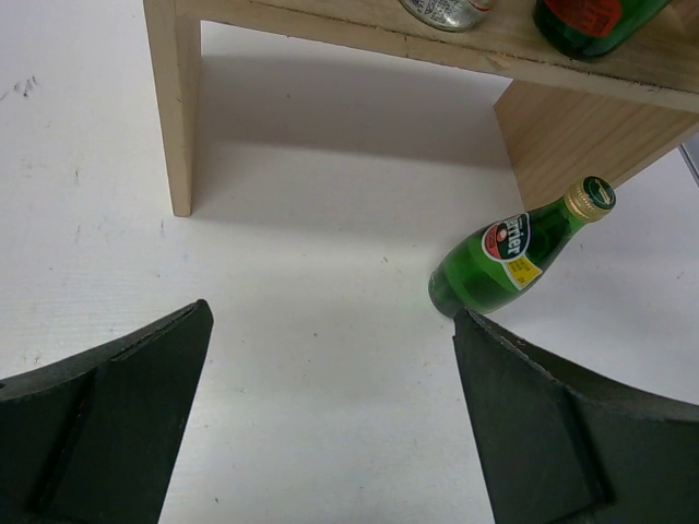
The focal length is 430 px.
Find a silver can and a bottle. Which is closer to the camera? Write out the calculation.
Silver can: pixel (448, 15), depth ≈ 23.0 cm
Bottle: pixel (498, 262), depth ≈ 32.6 cm
Compare the depths: 23.0 < 32.6
Answer: silver can
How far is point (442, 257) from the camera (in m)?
0.44
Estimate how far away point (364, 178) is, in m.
0.45
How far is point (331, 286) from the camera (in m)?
0.39
